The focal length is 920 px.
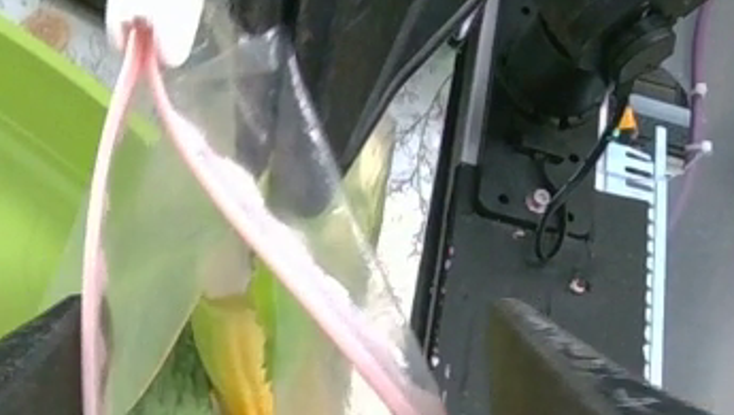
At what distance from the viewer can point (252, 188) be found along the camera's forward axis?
0.128 meters

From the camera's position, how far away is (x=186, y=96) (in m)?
0.129

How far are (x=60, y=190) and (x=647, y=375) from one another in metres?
0.334

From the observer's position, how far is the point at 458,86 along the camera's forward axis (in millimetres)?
580

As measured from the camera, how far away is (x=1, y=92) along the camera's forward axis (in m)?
0.462

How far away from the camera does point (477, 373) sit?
49.2cm

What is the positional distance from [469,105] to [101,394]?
44.3 cm

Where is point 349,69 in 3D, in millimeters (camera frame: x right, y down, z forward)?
(-3, -22, 144)

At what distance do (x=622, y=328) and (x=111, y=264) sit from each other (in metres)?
0.427

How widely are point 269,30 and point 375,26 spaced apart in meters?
0.020

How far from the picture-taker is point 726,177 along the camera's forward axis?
58.5 centimetres

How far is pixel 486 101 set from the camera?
56.0 cm

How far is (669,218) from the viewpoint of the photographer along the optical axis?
562 mm

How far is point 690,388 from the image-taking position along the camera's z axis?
51.6 cm

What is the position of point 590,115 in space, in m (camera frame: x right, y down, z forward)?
(0.133, -0.055, 0.560)

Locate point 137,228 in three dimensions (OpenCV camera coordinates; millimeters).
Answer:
(-35, 3, 136)

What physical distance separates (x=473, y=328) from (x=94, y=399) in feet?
1.244
